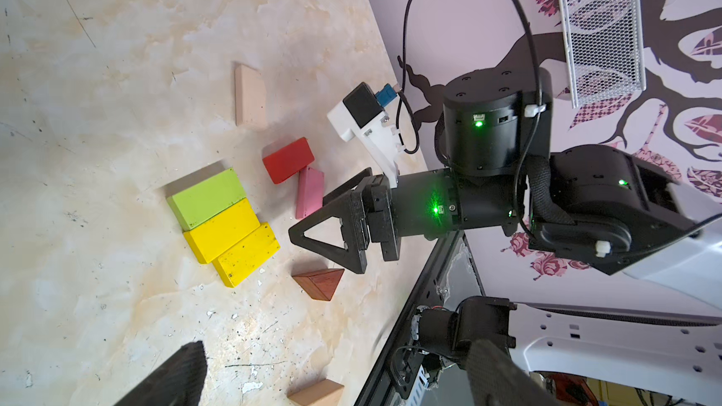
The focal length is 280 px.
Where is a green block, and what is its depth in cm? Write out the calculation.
Pixel: (209, 197)
Edge pixels: (175, 215), (240, 183)
Size in pixels = √((240 - 175)² + (215 - 183)²) = 72 px
Physical size ≈ 6.1 cm
Distance from the camera = focal length · physical size / size in pixels = 280 · 6.1 / 72 = 23.7 cm
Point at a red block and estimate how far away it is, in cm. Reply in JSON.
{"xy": [293, 157], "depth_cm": 32.4}
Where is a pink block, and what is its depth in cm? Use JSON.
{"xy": [312, 178], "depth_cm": 34.0}
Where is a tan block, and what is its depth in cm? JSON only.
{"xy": [318, 398], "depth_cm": 28.6}
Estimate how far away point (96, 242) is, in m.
0.195
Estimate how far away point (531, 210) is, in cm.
22.1
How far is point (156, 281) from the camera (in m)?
0.218
